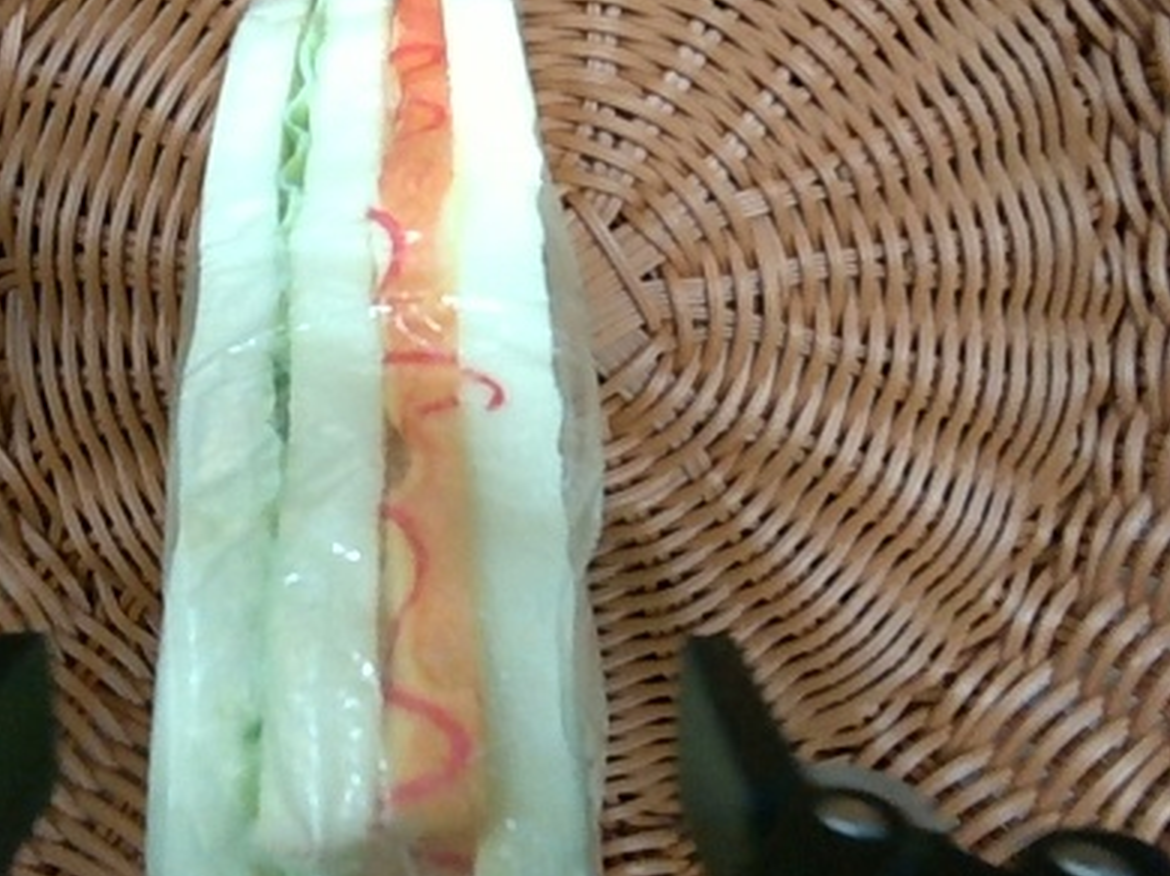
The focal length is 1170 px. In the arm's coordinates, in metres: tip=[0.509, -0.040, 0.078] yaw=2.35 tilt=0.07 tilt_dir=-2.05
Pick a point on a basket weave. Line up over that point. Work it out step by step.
Basket weave: at (937, 154)
Where the gripper would land: (374, 664)
Error right in the image ≈ 0.101 m
Error up in the image ≈ 0.071 m
Image right, in the arm's axes = (cos(yaw), sin(yaw)) = (cos(2.35), sin(2.35)) = (-0.703, 0.711)
Image up, in the arm's axes = (-sin(yaw), cos(yaw)) = (-0.711, -0.703)
Move = error right · image right + error up · image up = 0.101 · (-0.703, 0.711) + 0.071 · (-0.711, -0.703) = (-0.121, 0.022) m
Target = tip + move = (0.509, -0.040) + (-0.121, 0.022) = (0.388, -0.018) m
Distance to move = √((-0.121)² + 0.022²) = 0.123 m
Lined up before moving (within 0.02 m)? 0.123 ≥ 0.02, so no
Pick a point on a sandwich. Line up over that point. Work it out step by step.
Sandwich: at (379, 520)
Where the gripper would land: (374, 664)
Error right in the image ≈ 0.003 m
Error up in the image ≈ 0.028 m
Image right, in the arm's axes = (cos(yaw), sin(yaw)) = (cos(2.35), sin(2.35)) = (-0.703, 0.711)
Image up, in the arm's axes = (-sin(yaw), cos(yaw)) = (-0.711, -0.703)
Move = error right · image right + error up · image up = 0.003 · (-0.703, 0.711) + 0.028 · (-0.711, -0.703) = (-0.022, -0.018) m
Target = tip + move = (0.509, -0.040) + (-0.022, -0.018) = (0.487, -0.058) m
Distance to move = √((-0.022)² + (-0.018)²) = 0.028 m
Lined up before moving (within 0.02 m)? 0.028 ≥ 0.02, so no
